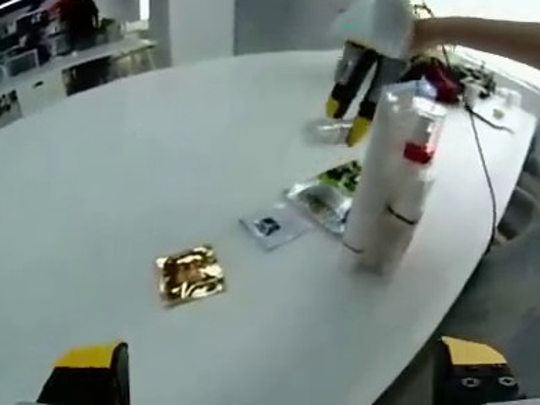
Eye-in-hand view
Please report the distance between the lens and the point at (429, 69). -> About 85.1 cm from the camera.
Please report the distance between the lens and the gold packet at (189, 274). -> About 27.4 cm from the camera.
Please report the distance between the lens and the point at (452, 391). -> About 6.2 cm from the camera.
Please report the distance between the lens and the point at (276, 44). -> About 292.8 cm from the camera.
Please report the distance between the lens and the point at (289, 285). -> About 26.9 cm from the camera.
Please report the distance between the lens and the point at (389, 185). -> About 22.3 cm from the camera.
